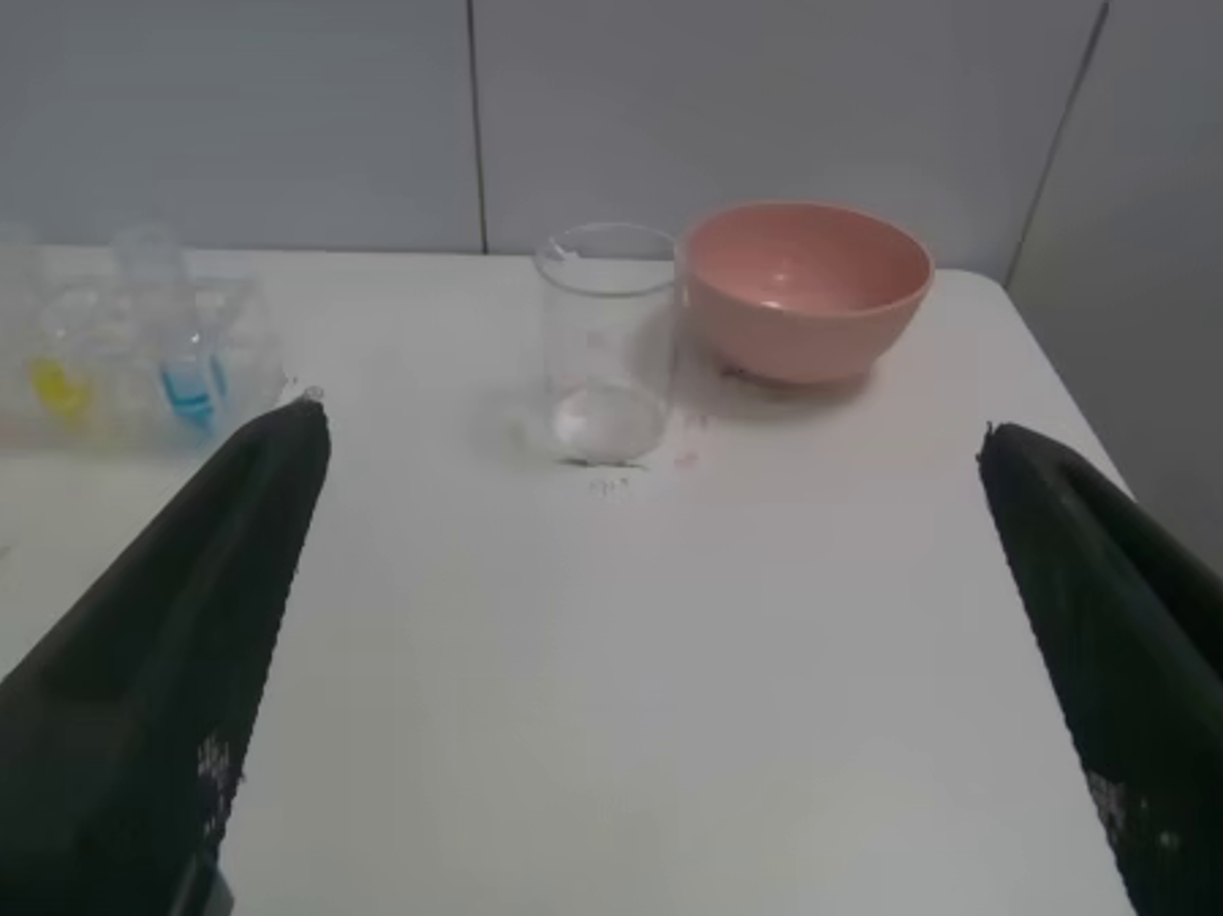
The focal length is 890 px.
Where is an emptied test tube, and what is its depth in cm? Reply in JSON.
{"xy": [148, 251], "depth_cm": 43.5}
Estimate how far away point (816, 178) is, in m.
0.633
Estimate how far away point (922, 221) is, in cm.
64.8
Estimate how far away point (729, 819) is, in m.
0.332
